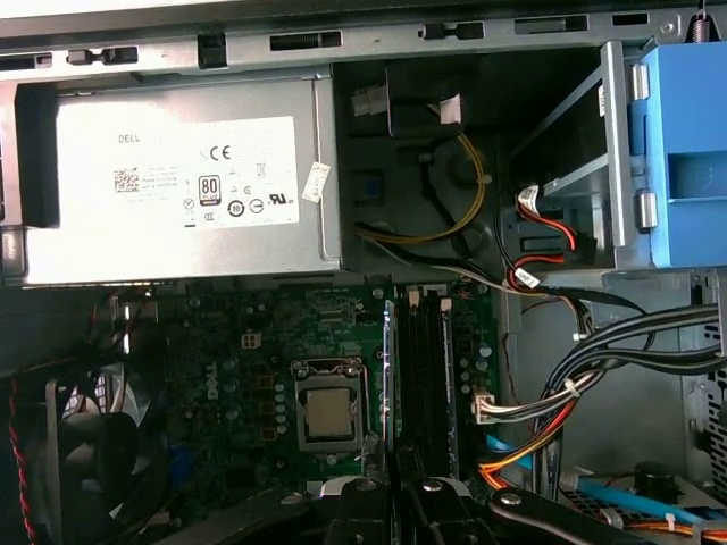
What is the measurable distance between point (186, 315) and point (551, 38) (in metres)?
0.277

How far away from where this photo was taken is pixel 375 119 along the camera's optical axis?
278 mm

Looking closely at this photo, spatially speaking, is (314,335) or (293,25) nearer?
(293,25)

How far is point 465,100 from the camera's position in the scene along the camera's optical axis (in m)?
0.178

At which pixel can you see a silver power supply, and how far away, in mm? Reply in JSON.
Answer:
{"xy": [182, 183], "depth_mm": 179}

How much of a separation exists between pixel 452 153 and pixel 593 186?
12.1 cm

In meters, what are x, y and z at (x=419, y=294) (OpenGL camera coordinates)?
(0.040, -0.011, -0.310)

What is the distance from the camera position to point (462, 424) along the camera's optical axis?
0.305 metres

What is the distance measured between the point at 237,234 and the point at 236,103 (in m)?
0.052

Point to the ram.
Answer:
(389,376)

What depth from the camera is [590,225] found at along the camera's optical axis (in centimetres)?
31.6

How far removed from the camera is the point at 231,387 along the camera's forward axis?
0.313 metres

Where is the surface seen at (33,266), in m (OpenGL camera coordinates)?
(-0.134, 0.005, -0.181)

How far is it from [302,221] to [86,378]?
12.9 centimetres

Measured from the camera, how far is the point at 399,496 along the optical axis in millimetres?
113

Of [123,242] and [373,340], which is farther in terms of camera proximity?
[373,340]

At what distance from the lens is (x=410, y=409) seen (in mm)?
309

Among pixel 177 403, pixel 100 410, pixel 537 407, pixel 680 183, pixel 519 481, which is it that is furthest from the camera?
pixel 177 403

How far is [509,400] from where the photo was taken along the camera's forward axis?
1.058 feet
